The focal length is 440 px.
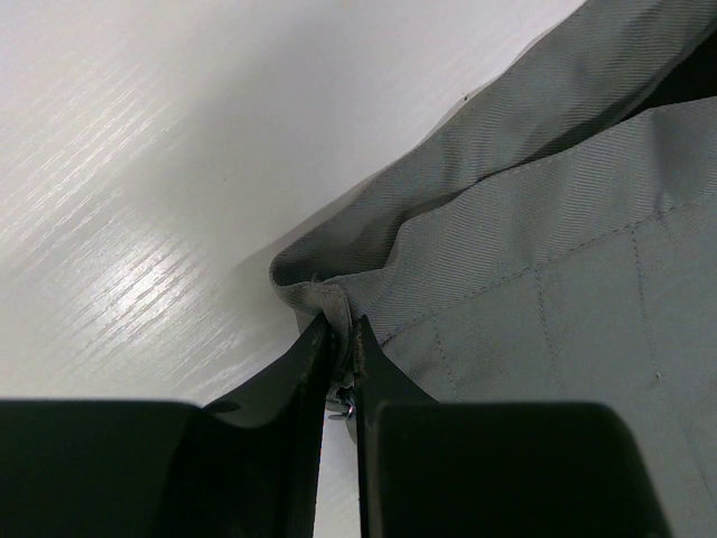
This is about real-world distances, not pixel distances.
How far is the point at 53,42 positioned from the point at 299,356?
114mm

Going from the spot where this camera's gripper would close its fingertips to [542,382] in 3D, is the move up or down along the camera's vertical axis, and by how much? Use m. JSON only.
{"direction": "down", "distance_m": 0.030}

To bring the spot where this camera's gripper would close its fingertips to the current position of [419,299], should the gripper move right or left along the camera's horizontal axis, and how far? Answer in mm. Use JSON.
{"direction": "right", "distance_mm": 29}

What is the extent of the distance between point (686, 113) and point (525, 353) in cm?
10.6

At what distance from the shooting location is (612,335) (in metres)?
0.184

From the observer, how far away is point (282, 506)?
0.065m

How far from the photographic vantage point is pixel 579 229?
16.8 centimetres

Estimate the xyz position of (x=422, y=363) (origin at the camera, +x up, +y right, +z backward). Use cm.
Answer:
(-3.6, 2.5, -17.4)

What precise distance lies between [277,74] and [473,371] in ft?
0.431

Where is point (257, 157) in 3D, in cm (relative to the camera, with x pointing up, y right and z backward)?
(3.8, -3.3, -14.4)

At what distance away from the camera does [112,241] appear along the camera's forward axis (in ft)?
0.464

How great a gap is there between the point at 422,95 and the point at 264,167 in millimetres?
59

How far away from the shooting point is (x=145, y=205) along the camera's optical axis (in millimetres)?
141

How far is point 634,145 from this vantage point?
0.528 ft

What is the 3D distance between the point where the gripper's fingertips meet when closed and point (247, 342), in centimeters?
3.7

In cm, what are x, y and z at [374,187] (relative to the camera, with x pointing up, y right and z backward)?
(3.0, 0.6, -15.4)

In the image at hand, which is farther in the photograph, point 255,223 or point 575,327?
point 575,327

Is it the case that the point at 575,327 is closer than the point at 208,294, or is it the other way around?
the point at 208,294

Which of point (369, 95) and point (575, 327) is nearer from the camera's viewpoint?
point (369, 95)

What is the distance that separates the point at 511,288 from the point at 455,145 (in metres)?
0.059

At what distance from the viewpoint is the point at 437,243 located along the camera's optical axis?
0.160 metres

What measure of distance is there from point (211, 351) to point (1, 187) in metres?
0.081

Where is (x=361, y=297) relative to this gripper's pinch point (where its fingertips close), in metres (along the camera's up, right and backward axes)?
(0.008, 0.007, -0.012)

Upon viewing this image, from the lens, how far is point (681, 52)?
0.532ft

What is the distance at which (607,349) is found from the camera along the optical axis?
18.5 centimetres
